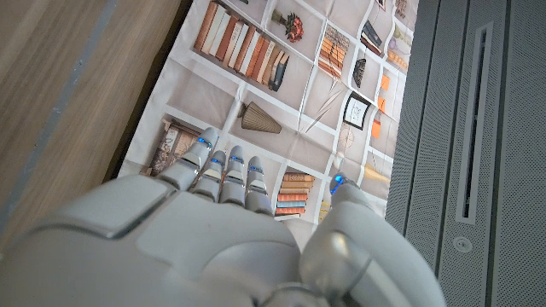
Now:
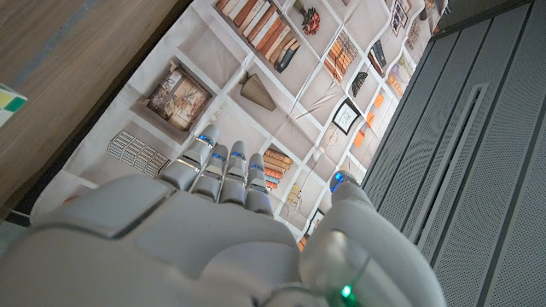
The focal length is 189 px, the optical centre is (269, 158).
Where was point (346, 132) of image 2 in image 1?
[361, 127]
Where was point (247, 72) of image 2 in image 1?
[243, 103]
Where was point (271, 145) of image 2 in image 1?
[288, 168]
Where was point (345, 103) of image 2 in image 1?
[352, 97]
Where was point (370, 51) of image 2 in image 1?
[362, 35]
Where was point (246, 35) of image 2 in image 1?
[232, 66]
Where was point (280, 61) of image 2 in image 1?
[273, 80]
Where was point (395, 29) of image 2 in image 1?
[381, 3]
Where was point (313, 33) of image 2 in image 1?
[299, 39]
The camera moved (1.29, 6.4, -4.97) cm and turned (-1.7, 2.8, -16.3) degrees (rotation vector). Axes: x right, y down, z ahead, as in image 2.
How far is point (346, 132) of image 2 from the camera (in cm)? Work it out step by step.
Same point in image 1: (361, 127)
Lens distortion: small
Corrected for the turn = (361, 127) rotated by (1.7, -2.8, 16.3) degrees = (356, 147)
Shift in y = 147 - 132 = 15 px
Pixels from centre = 147 - 158 = -11 px
Depth = (focal length * move down - pixels from centre * move ahead) / shift = (189 * 6.4 - (-11) * (-4.97)) / 15 = (1209.6 - 54.67) / 15 = 1154.93 / 15 = 77.0 cm
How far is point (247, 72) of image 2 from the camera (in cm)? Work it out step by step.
Same point in image 1: (243, 103)
Lens distortion: small, but non-square pixels can throw off triangulation
Depth by eye: about 57.2 cm
